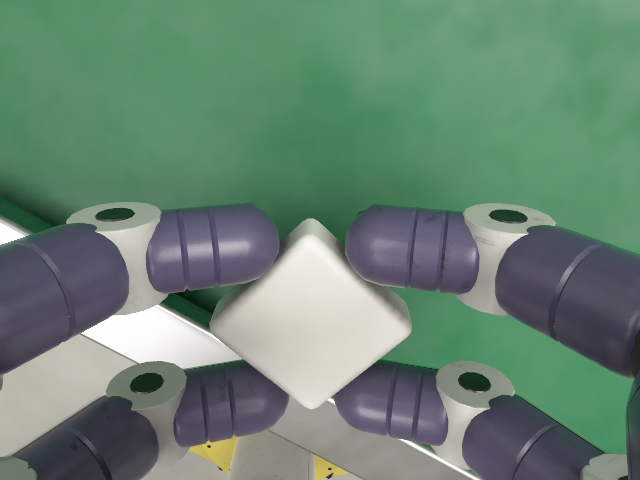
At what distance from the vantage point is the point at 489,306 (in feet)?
0.49

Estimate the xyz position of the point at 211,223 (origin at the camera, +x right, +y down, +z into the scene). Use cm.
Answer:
(-3.2, -0.5, 15.2)

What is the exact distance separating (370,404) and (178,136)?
0.441 feet

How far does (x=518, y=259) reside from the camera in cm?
13.6

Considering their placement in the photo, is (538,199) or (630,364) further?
(538,199)

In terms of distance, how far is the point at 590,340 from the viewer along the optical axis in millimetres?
121

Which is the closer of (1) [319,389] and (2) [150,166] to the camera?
(1) [319,389]

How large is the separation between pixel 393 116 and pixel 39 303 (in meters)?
0.15

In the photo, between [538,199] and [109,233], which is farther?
[538,199]

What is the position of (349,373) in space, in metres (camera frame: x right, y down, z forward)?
(0.010, 0.045, 0.175)

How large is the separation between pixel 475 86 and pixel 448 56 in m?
0.02

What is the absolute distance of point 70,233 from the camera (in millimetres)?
133

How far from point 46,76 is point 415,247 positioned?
16.7 centimetres

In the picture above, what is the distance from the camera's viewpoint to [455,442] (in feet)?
0.56

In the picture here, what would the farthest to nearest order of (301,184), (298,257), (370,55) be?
(301,184) > (370,55) > (298,257)

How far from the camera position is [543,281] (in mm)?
129

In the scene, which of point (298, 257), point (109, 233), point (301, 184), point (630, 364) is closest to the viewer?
point (630, 364)

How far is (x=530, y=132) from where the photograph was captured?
0.717 ft

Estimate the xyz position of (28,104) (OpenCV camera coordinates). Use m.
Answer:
(-0.122, -0.057, 0.216)

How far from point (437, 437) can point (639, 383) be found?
8.9 cm

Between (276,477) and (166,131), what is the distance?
849mm

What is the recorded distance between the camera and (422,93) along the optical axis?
21.3 centimetres

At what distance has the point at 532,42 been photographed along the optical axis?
20.5 centimetres
